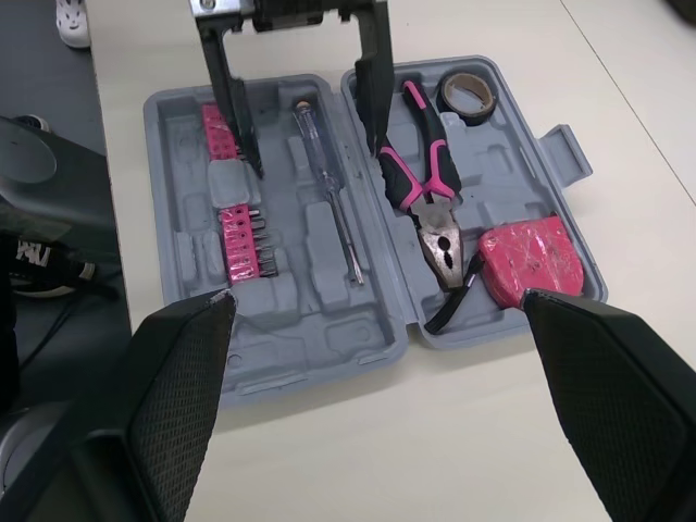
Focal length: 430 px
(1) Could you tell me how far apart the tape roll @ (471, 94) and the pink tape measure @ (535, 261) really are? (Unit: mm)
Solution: about 142 mm
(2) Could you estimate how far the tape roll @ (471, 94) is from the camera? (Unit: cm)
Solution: about 31.4 cm
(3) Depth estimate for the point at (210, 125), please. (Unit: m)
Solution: about 0.264 m
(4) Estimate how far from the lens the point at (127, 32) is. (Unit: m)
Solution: about 0.307 m
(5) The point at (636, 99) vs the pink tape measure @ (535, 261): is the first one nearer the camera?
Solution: nope
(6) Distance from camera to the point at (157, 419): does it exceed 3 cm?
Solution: yep
